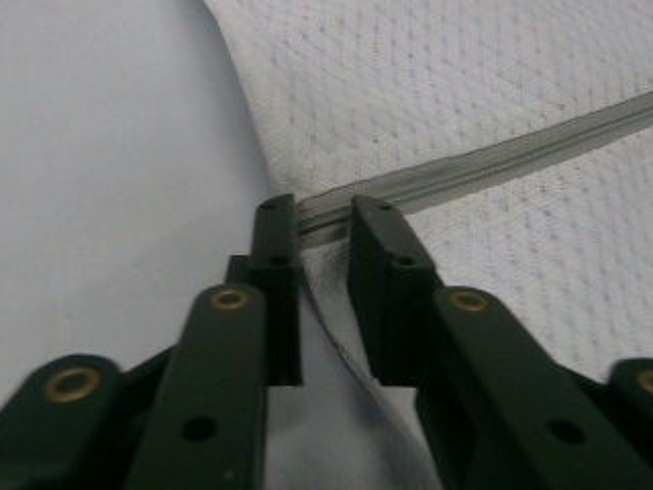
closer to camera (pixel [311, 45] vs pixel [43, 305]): pixel [43, 305]
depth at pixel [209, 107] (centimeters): 13
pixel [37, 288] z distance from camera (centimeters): 10
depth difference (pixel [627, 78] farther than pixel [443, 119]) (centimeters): 2
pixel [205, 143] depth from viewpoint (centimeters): 12
